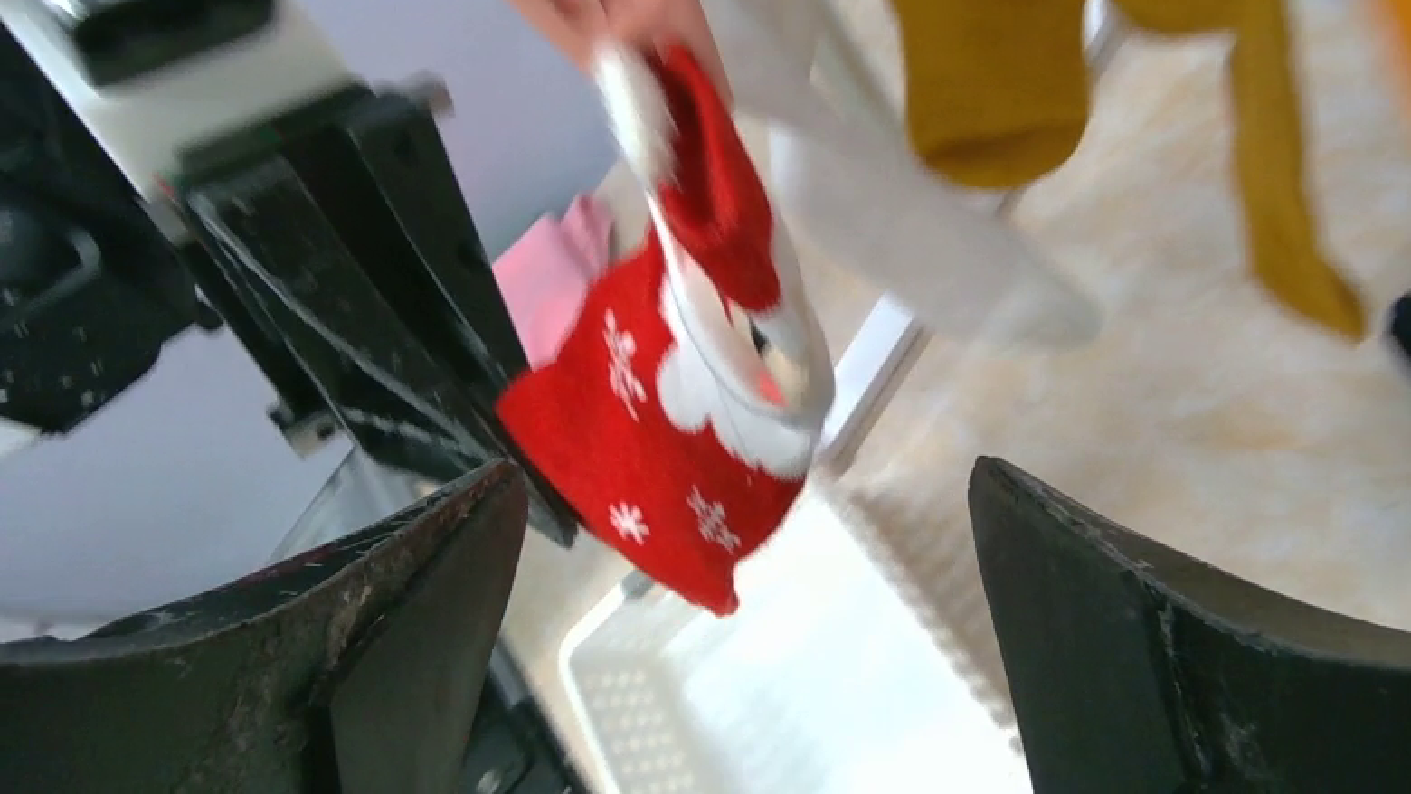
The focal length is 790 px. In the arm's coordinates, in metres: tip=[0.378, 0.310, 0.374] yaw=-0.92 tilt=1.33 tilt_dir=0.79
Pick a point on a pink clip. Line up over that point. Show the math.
Pink clip: at (641, 8)
Going straight down, the gripper lands at: (746, 473)
Gap right in the picture ≈ 0.019 m, ignoring height (the point only appears left of the landing spot because of the viewpoint)
Gap up in the picture ≈ 0.046 m
Picture right, in the arm's axes = (cos(yaw), sin(yaw)) = (cos(-0.92), sin(-0.92)) = (0.606, -0.796)
Picture up, in the arm's axes = (-sin(yaw), cos(yaw)) = (0.796, 0.606)
Move = gap right * picture right + gap up * picture up = 0.019 * (0.606, -0.796) + 0.046 * (0.796, 0.606) = (0.048, 0.013) m
Goal = tip + move = (0.378, 0.310) + (0.048, 0.013) = (0.426, 0.323) m
Distance to move = sqrt(0.048^2 + 0.013^2) = 0.050 m
Lined up to begin with (within 0.02 m)? 0.050 >= 0.02, so no
